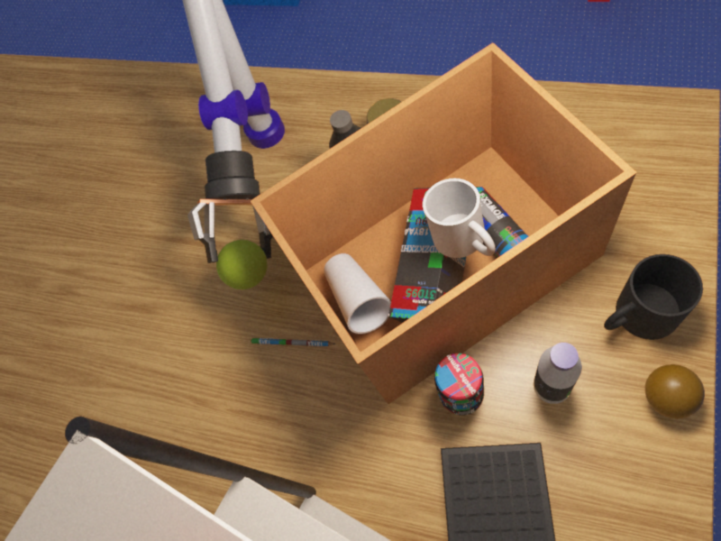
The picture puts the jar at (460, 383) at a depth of 74.0 cm.
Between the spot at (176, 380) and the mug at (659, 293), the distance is 71.7 cm.
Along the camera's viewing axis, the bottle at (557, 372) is 70.2 cm out.
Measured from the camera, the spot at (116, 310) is 100.0 cm away.
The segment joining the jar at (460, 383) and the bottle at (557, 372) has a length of 11.5 cm.
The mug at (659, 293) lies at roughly 83.6 cm from the camera.
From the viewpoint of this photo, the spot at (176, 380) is 92.8 cm away.
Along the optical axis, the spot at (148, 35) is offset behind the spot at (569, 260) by 160.6 cm.
